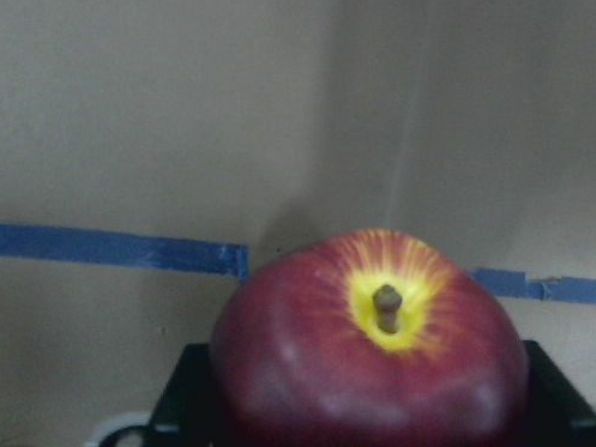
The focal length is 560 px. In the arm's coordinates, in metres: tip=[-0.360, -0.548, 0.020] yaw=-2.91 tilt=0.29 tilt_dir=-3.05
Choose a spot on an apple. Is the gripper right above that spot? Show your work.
Apple: at (357, 339)
Going straight down, the gripper lands at: (332, 325)
Offset right in the picture ≈ -0.011 m, after correcting for the viewing angle (in raw pixels, the point is right of the landing spot)
Offset up in the picture ≈ 0.022 m, after correcting for the viewing angle (in raw pixels, the point is below the landing spot)
Picture right, in the arm's axes = (cos(yaw), sin(yaw)) = (cos(-2.91), sin(-2.91)) = (-0.973, -0.230)
Picture up, in the arm's axes = (-sin(yaw), cos(yaw)) = (0.230, -0.973)
Move = offset right * picture right + offset up * picture up = -0.011 * (-0.973, -0.230) + 0.022 * (0.230, -0.973) = (0.016, -0.019) m
Goal = tip + move = (-0.360, -0.548) + (0.016, -0.019) = (-0.344, -0.567) m
Length of the move = sqrt(0.016^2 + (-0.019)^2) = 0.025 m
Lined up (within 0.02 m)? 0.025 >= 0.02, so no
